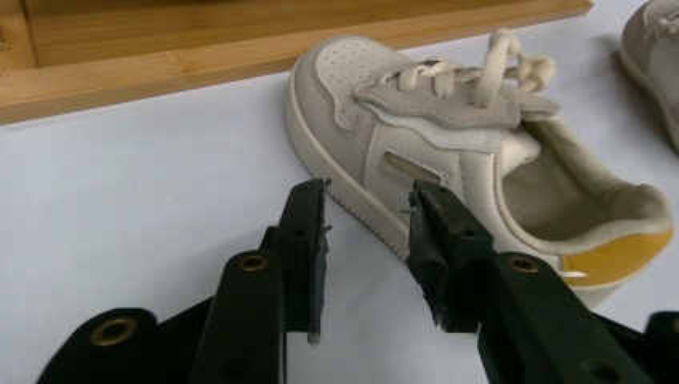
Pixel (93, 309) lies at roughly 11.4cm from the camera.
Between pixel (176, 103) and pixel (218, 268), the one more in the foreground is pixel (218, 268).
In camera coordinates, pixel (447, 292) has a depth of 7.9cm.
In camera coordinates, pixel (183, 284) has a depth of 12.4cm.
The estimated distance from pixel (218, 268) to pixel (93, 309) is 4.1cm.
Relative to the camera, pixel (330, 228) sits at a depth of 14.8cm.
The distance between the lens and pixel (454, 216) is 8.2cm.
